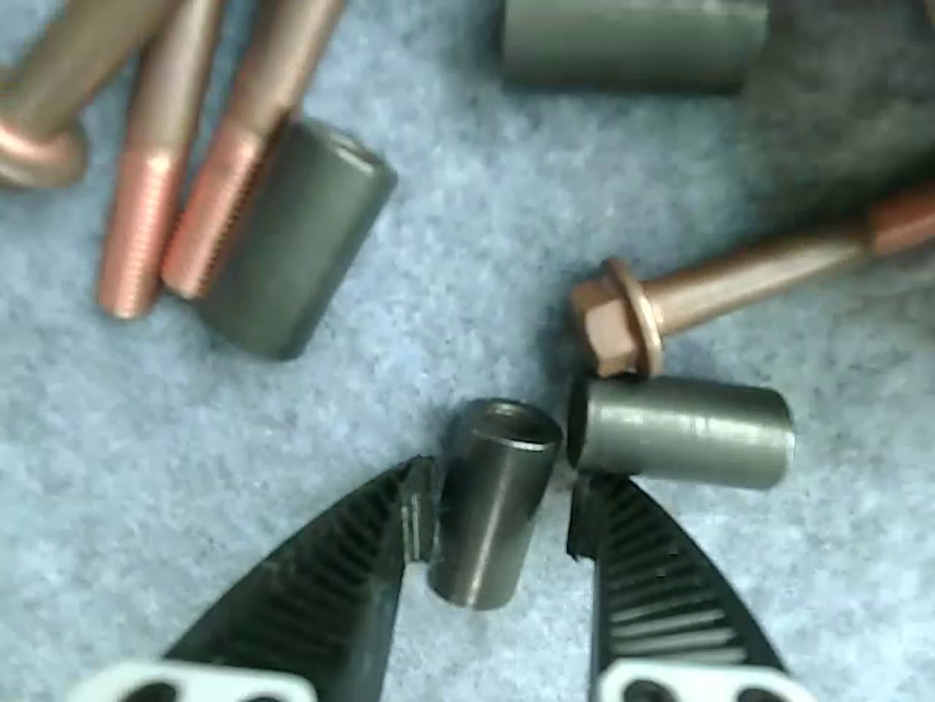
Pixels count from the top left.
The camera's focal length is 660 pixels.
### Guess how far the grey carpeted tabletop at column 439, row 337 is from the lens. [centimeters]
12 centimeters

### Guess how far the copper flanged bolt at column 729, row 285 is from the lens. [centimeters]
10 centimeters

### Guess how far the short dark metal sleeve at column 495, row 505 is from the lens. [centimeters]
11 centimeters

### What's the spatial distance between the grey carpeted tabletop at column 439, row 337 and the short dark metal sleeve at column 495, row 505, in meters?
0.03 meters

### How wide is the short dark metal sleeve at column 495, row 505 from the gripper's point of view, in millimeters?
17 millimeters

